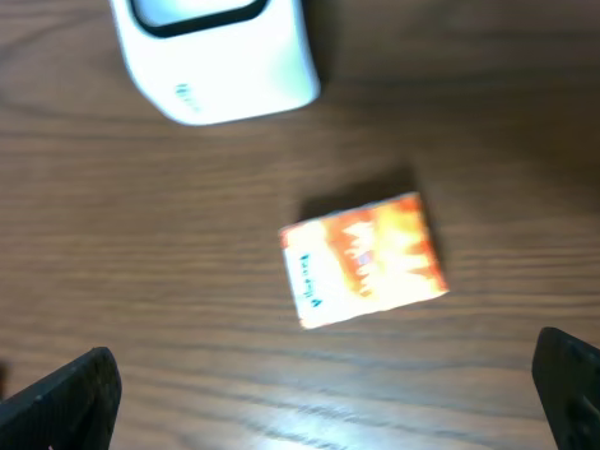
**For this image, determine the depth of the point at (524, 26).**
227 mm

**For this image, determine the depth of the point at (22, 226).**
289 mm

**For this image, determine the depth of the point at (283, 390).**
239 mm

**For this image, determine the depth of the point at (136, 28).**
203 mm

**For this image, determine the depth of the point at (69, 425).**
80 mm

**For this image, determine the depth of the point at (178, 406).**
252 mm

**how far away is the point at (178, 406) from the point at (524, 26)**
300 mm

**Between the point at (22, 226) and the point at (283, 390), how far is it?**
210 mm

